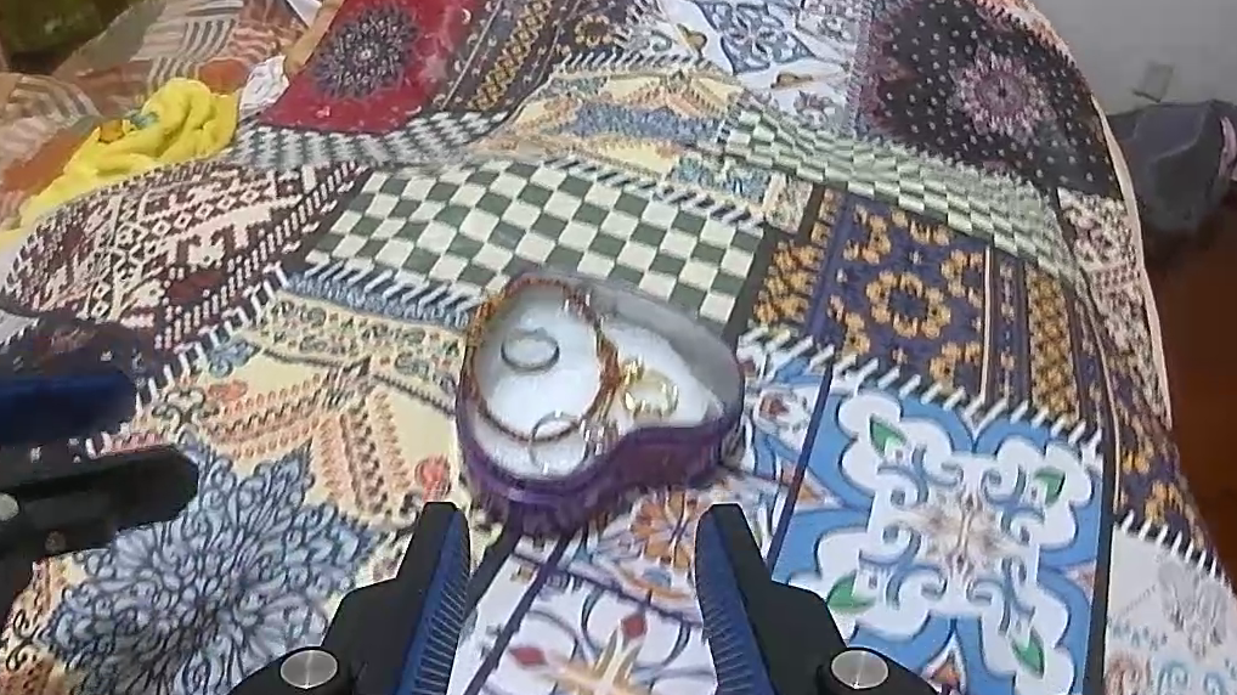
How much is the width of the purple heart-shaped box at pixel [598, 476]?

Approximately 0.096 metres

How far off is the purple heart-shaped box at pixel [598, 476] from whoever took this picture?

Approximately 0.239 metres

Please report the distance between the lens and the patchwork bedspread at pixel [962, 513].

Approximately 0.246 metres

